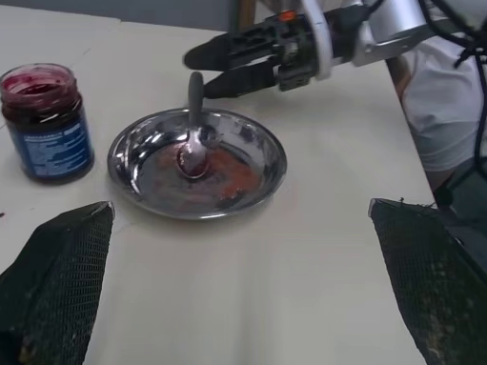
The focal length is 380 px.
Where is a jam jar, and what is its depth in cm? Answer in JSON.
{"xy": [42, 101], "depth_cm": 25.3}
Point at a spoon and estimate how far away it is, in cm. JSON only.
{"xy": [192, 162], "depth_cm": 31.0}
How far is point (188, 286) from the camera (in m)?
0.234
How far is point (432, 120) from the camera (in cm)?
76.7
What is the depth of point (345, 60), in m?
0.332
